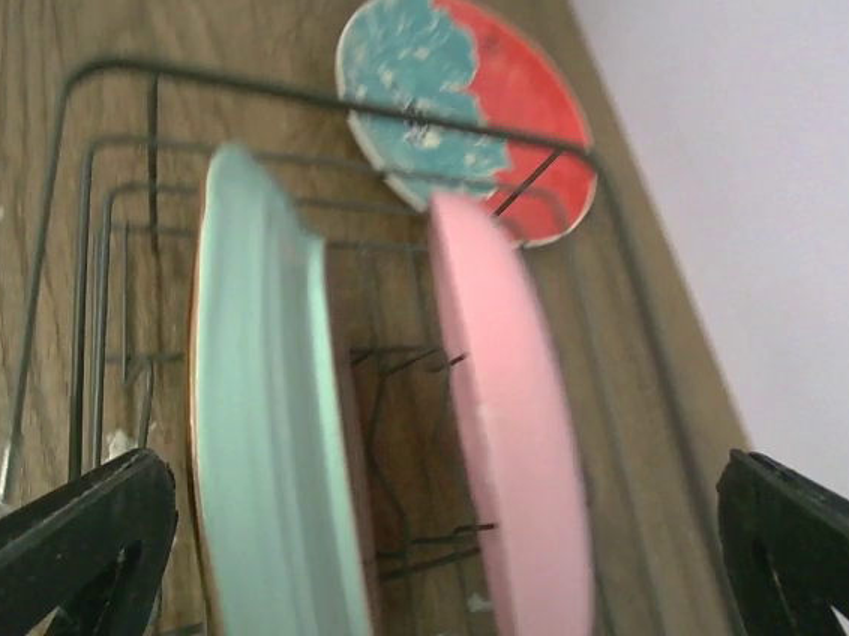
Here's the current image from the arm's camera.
Input: Is less or more of the dish rack located at x=134, y=219 found on the photo's left half than on its right half?
Output: more
Input: Would nudging the camera leftward bring the dish rack located at x=134, y=219 closer to the middle of the view?
Output: yes
